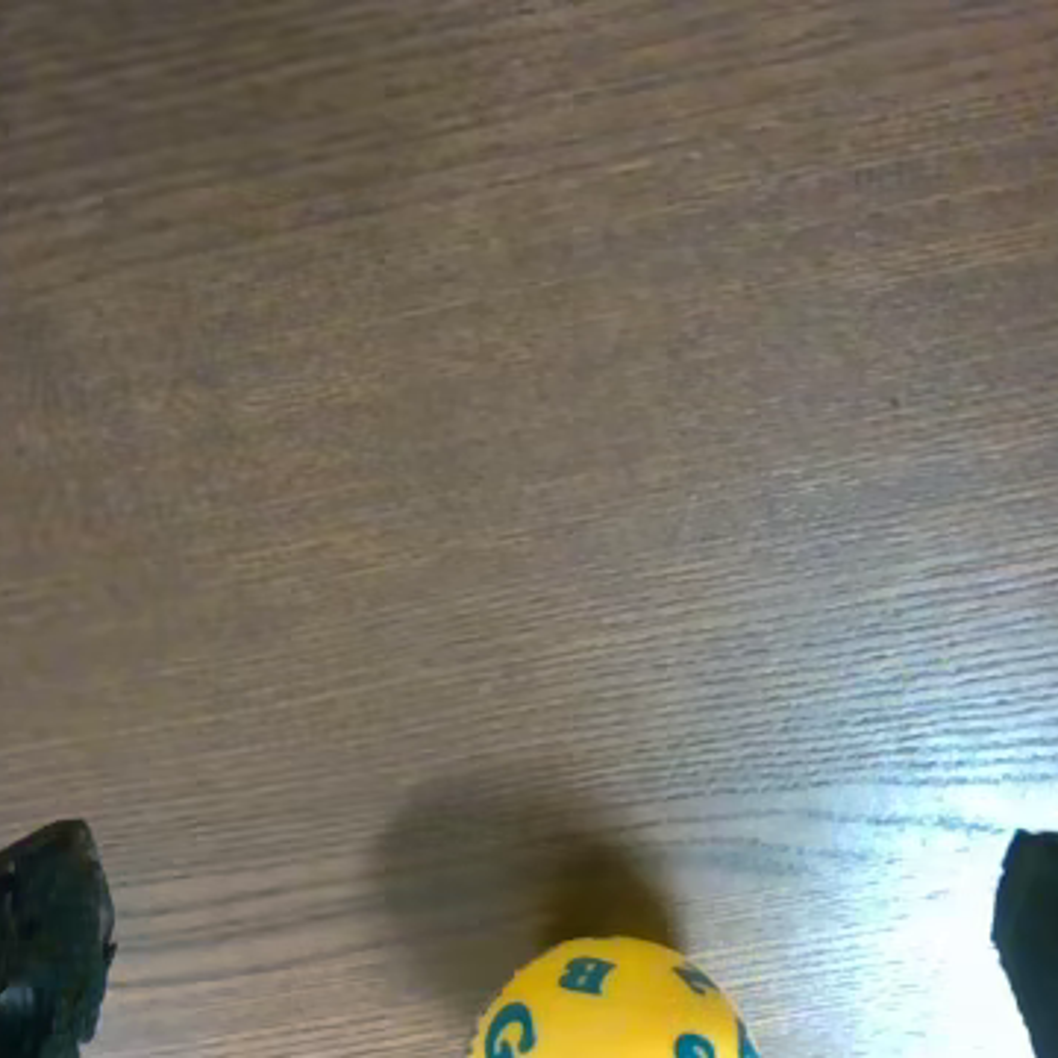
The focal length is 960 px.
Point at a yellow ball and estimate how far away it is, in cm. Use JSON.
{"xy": [609, 1000], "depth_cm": 19.3}
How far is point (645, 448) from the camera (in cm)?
21.5
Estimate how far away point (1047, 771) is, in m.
0.23
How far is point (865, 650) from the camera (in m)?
0.22
